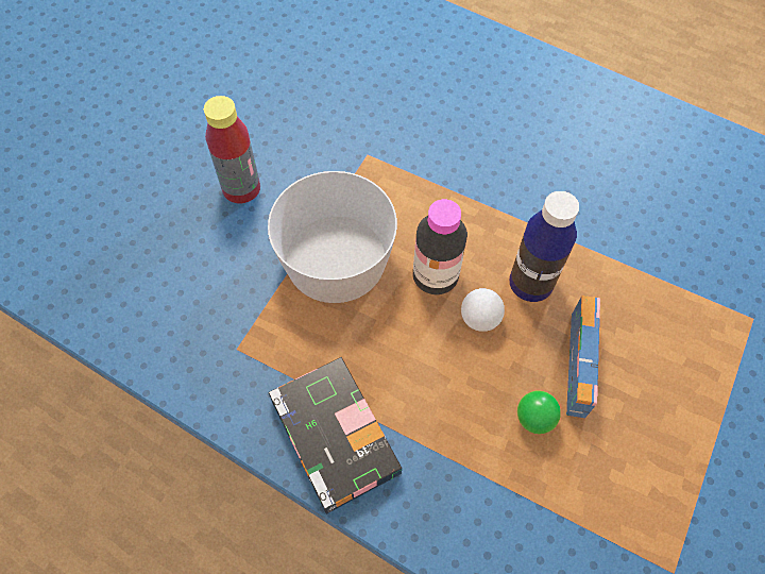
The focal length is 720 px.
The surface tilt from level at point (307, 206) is 81°.
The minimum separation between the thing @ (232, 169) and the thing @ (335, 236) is 6 cm.
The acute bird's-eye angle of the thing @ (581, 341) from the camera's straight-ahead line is 9°.
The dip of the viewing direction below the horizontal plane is 62°.
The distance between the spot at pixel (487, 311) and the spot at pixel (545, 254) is 8 cm.
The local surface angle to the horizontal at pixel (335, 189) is 82°.
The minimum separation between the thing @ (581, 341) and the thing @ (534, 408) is 1 cm.
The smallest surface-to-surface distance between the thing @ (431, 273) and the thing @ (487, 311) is 2 cm.
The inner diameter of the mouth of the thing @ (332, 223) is 12 cm.
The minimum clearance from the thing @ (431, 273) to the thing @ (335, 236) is 2 cm.
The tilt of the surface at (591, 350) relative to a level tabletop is 0°.
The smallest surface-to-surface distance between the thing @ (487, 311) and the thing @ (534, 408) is 7 cm.
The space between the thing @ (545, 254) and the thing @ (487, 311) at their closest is 3 cm.
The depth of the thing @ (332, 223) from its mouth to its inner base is 7 cm.
